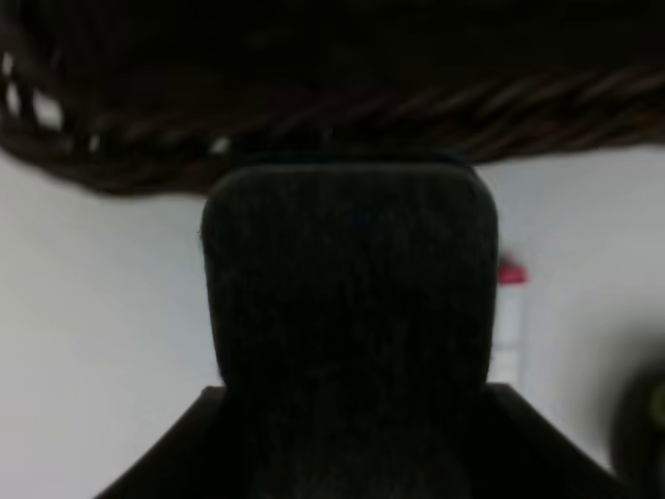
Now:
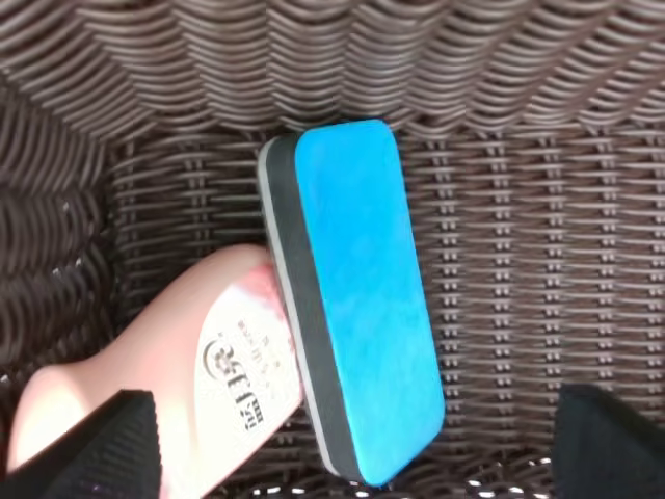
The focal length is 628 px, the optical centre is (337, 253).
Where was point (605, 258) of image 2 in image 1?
out of view
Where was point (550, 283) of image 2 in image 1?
out of view
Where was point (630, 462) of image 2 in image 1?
on the gripper
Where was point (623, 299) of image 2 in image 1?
out of view
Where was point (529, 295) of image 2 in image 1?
out of view
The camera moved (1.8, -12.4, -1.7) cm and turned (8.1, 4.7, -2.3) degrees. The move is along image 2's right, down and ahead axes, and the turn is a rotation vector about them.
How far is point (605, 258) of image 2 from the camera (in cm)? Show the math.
Same point in image 1: out of view, so can't triangulate
Depth ≈ 25.0 cm
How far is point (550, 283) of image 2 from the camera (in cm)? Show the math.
Same point in image 1: out of view, so can't triangulate
Depth ≈ 24.7 cm
